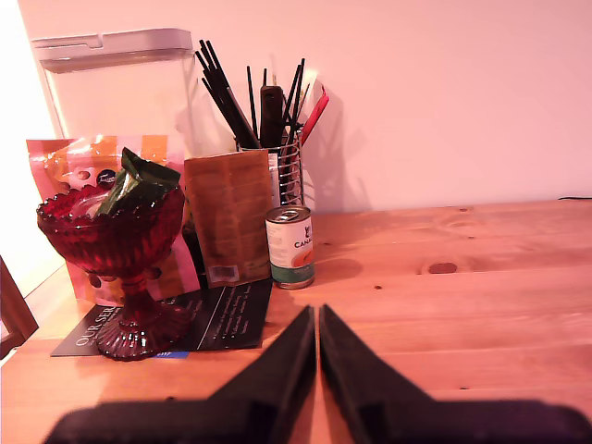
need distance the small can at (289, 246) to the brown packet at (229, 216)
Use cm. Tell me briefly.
~8 cm
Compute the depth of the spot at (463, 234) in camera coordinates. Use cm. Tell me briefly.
I'd say 67 cm.
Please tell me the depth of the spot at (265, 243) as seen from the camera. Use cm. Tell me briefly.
Looks like 52 cm.
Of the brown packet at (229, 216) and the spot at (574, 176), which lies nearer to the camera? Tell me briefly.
The brown packet at (229, 216) is the nearer one.
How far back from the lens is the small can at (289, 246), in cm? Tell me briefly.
Somewhere near 49 cm.
